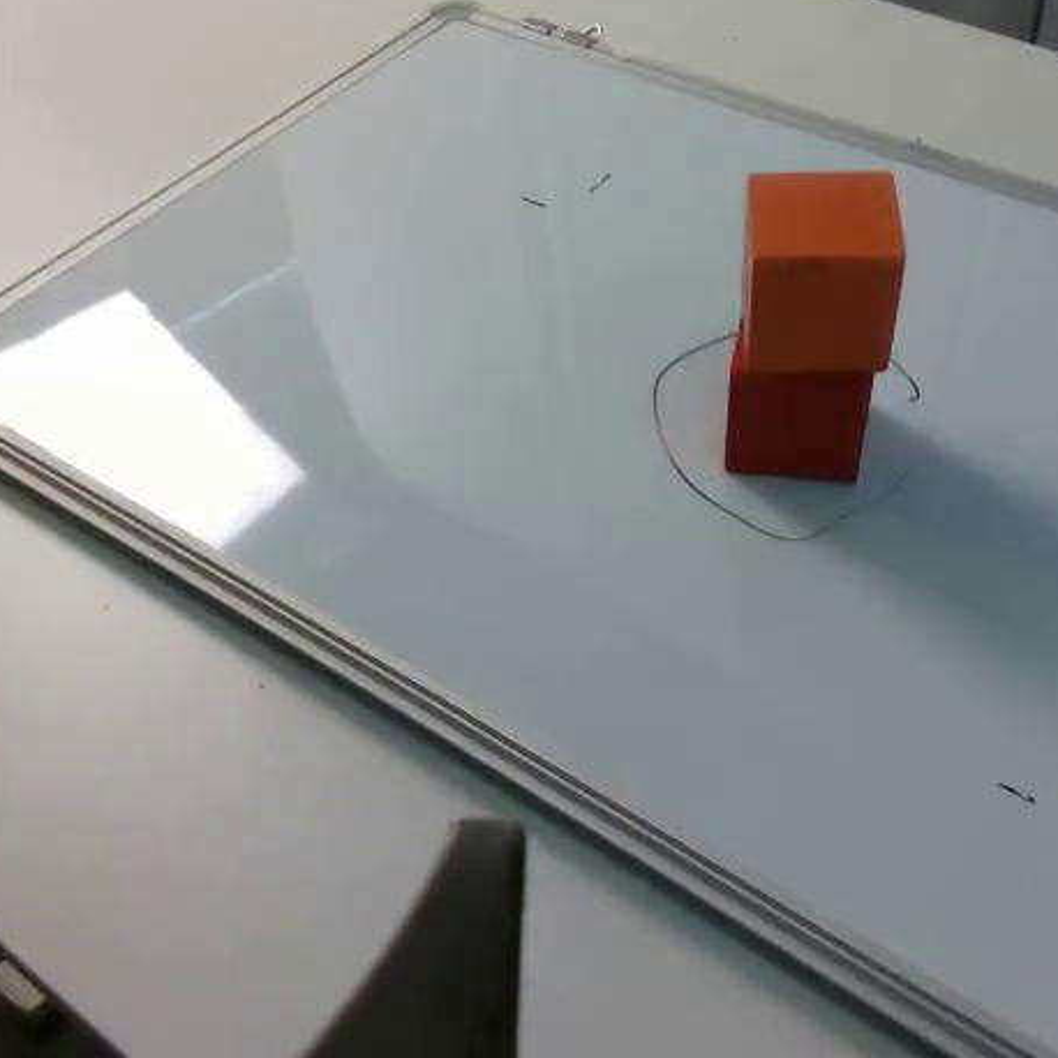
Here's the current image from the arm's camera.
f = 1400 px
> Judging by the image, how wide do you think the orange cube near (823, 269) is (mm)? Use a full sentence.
Side to side, the width of the orange cube near (823, 269) is about 50 millimeters.
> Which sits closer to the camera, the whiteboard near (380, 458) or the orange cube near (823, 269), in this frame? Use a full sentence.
Looking at the whiteboard near (380, 458) and the orange cube near (823, 269), the camera sits closer to the orange cube.
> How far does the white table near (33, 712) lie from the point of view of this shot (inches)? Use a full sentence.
The estimated depth of the white table near (33, 712) from the camera is 19.1 inches.
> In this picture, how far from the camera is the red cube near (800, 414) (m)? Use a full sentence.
The red cube near (800, 414) has a depth from the camera of 0.509 meters.
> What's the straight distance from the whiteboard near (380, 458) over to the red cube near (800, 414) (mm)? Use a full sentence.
The red cube near (800, 414) lies at a distance from the whiteboard near (380, 458) of about 163 millimeters.
